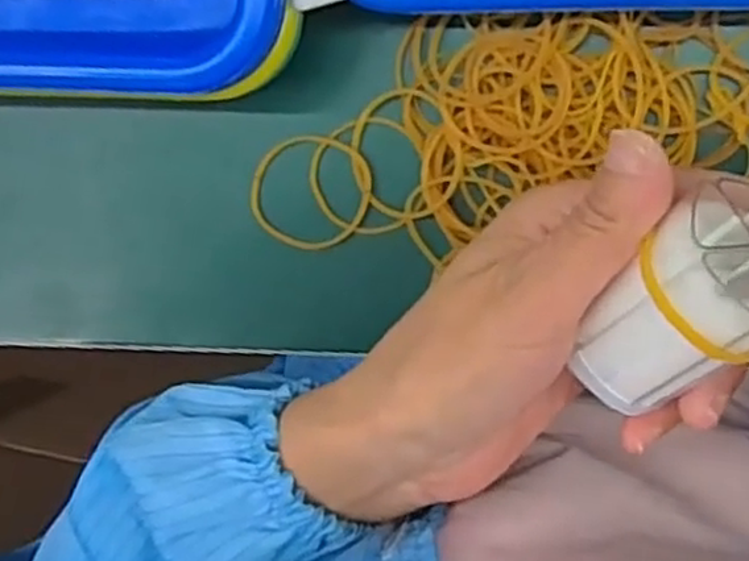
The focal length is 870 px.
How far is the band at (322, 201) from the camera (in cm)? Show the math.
Endpoints: (251, 209), (377, 178)
Real span ≈ 4.7 cm
Span in pixels = √((377 − 251)² + (209 − 178)²) = 130 px
Distance from the camera = focal length × real span ÷ span in pixels = 870 × 4.7 ÷ 130 = 31.5 cm
